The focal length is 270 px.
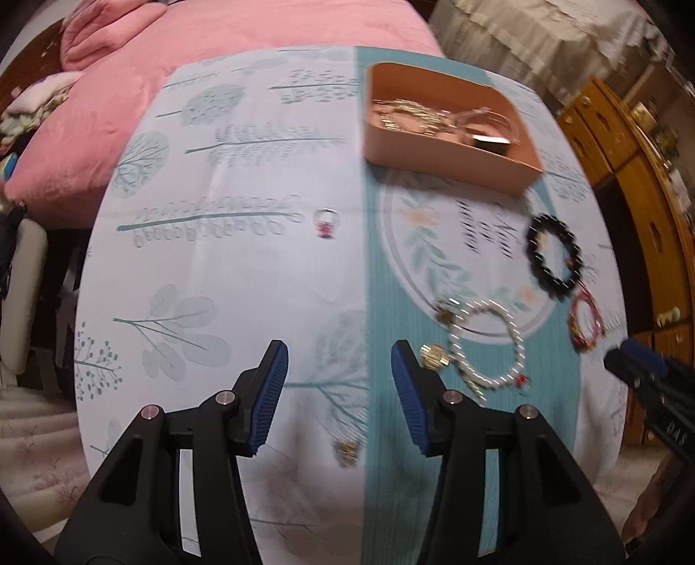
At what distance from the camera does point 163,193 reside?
21.1 cm

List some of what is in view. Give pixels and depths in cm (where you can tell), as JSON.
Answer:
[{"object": "small gold charm", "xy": [348, 450], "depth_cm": 15.9}, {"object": "pearl necklace", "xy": [487, 343]}, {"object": "black bead bracelet", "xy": [554, 257]}, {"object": "red string bracelet", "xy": [587, 320]}, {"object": "pink stone", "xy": [326, 226], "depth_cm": 20.7}, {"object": "peach tray", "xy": [452, 163], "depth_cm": 21.0}]

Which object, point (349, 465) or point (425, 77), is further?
point (425, 77)

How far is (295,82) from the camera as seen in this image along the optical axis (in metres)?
0.27

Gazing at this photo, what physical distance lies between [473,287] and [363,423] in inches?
5.34

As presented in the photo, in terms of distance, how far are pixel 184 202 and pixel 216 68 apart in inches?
10.25

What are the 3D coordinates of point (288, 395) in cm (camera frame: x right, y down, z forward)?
(-3.6, 8.4, 16.9)

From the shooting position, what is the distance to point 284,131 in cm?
23.7

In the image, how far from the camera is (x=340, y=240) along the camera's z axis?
0.670 ft

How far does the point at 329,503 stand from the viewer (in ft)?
0.47

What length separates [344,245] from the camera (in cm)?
20.3

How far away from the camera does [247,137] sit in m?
0.23

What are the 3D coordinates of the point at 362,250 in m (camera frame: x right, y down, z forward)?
(0.017, -0.018, 0.203)

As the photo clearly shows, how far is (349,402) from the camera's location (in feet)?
0.56

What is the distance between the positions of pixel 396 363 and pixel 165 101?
0.42 metres

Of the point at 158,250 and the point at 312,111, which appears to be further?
the point at 312,111

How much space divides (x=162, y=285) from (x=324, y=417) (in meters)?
0.16

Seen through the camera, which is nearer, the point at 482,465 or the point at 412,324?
the point at 482,465
